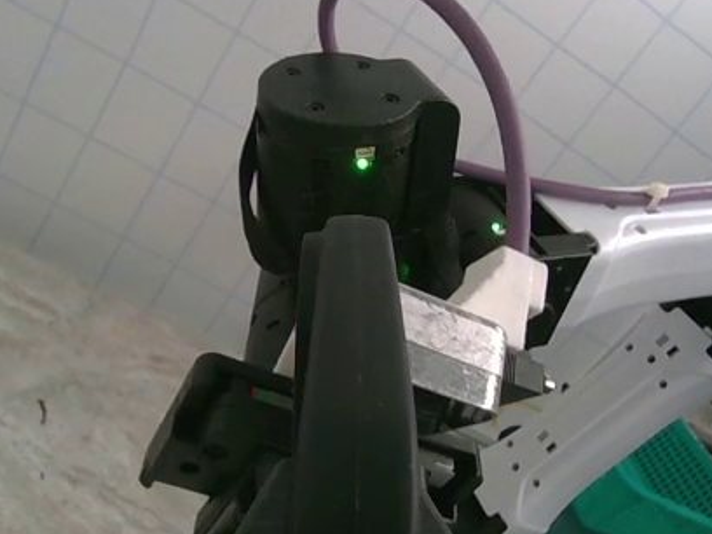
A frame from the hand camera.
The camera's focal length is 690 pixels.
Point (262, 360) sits 25 cm from the camera.
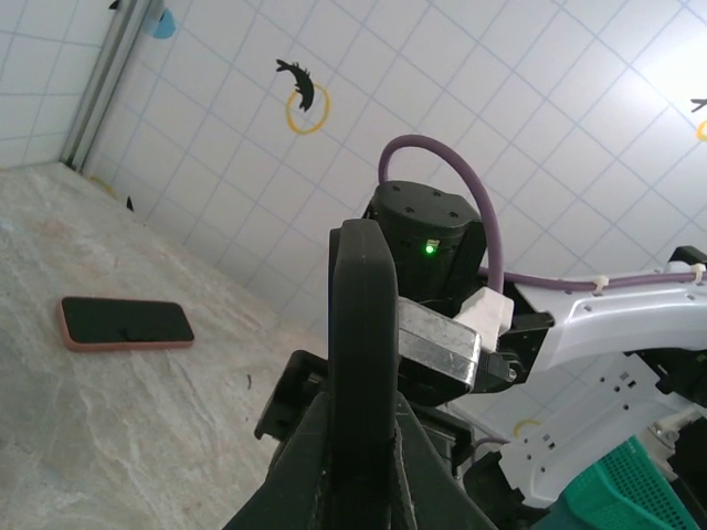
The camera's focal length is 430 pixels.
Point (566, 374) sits 79 cm from the camera.
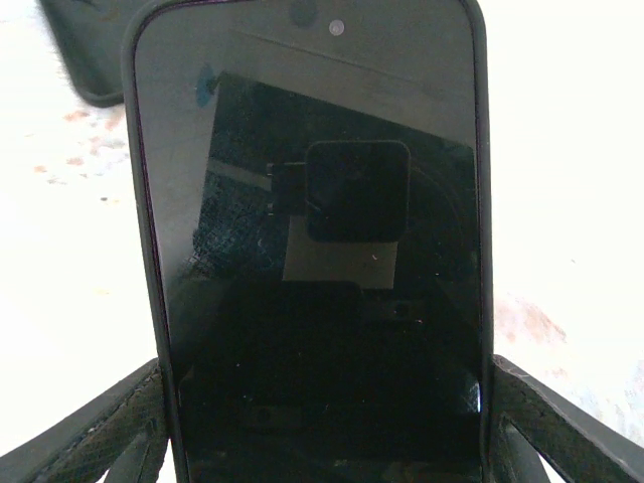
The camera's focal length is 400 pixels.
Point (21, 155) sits 20 cm from the camera.
